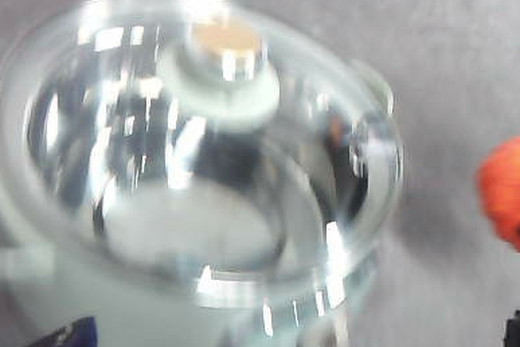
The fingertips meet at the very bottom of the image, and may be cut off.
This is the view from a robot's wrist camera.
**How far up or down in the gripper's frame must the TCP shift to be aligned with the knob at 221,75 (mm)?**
up 25 mm

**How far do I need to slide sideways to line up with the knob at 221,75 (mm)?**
left 44 mm

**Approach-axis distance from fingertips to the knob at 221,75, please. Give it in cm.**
about 21.4 cm

